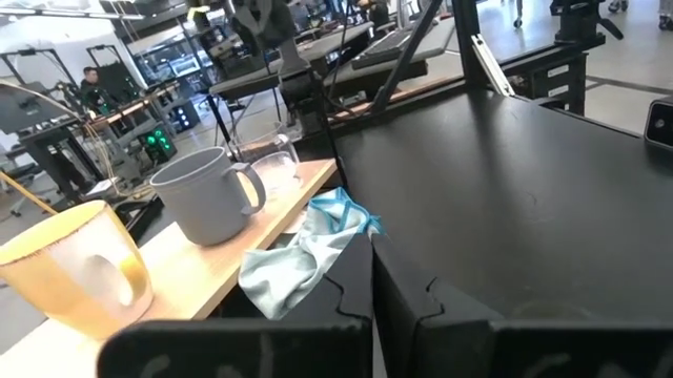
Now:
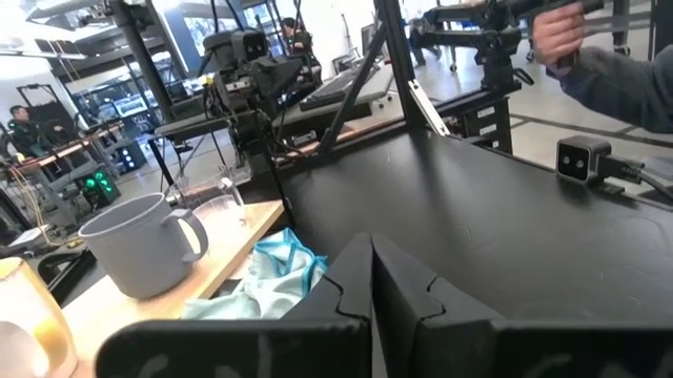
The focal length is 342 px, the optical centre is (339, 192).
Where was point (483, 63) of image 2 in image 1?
[559, 14]
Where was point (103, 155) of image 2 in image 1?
[161, 114]
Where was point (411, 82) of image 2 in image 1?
[475, 37]
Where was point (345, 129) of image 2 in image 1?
[399, 89]
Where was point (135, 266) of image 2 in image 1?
[199, 215]
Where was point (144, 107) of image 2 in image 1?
[197, 67]
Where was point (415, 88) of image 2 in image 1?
[479, 44]
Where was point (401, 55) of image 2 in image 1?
[465, 6]
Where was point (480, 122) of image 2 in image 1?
[549, 82]
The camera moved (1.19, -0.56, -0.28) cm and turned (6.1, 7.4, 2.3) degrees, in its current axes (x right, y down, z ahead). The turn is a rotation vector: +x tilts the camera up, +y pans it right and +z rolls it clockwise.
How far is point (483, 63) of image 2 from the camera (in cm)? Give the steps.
Same point in image 1: (559, 14)
Lens distortion: small
Corrected for the turn = (559, 14) rotated by (-6.1, -7.4, -2.3) degrees = (487, 61)
Parallax in x = 487 − 483 = 4 px, too small to triangulate
Depth by eye ≈ 83.2 cm
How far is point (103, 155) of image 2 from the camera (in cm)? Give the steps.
Same point in image 1: (161, 114)
Lens distortion: small
Corrected for the turn = (161, 114) rotated by (-6.1, -7.4, -2.3) degrees = (102, 155)
Parallax in x = 102 − 103 = -1 px, too small to triangulate
Depth by eye ≈ 485.9 cm
